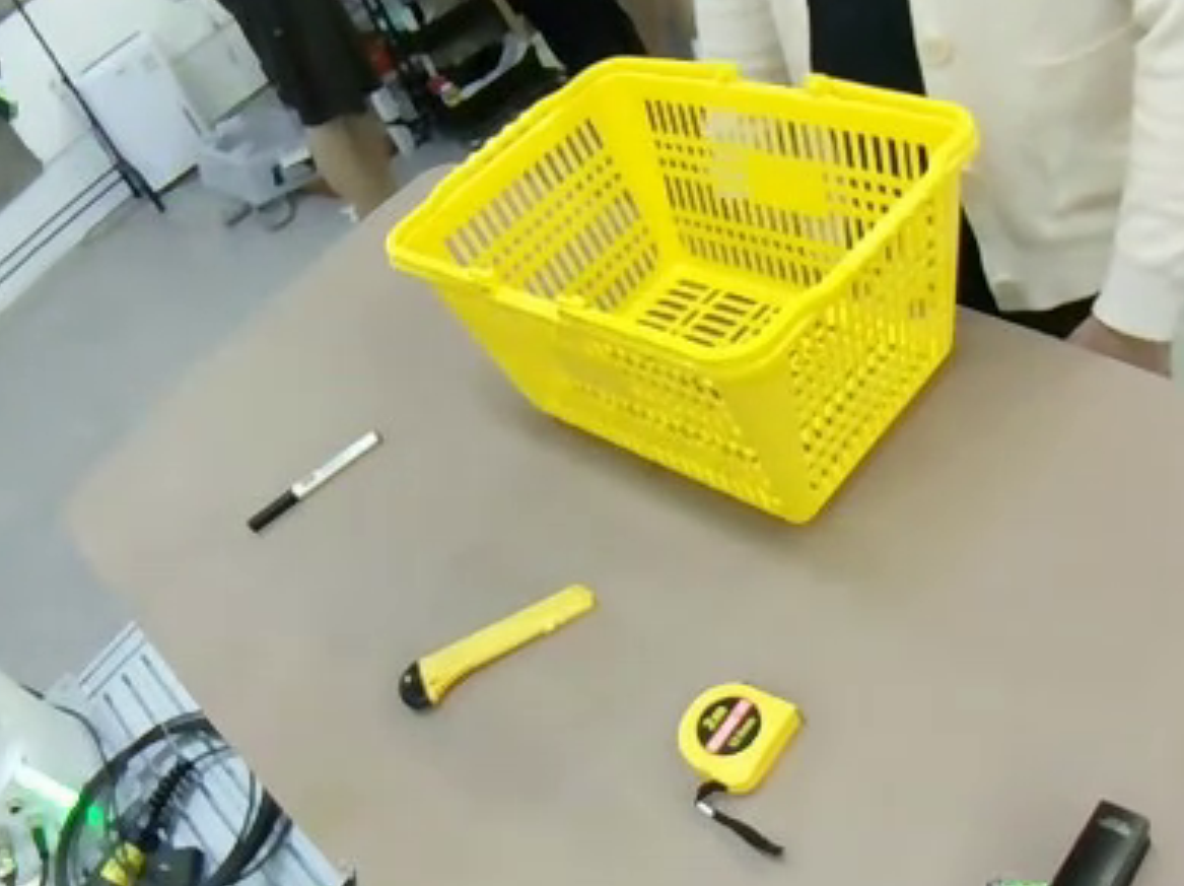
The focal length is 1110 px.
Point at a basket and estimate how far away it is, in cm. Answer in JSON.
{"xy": [701, 257], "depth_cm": 90.7}
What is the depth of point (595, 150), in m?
0.84
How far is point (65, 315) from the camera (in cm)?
357.4
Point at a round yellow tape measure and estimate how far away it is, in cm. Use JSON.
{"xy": [735, 729], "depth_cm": 62.5}
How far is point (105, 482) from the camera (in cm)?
104.5
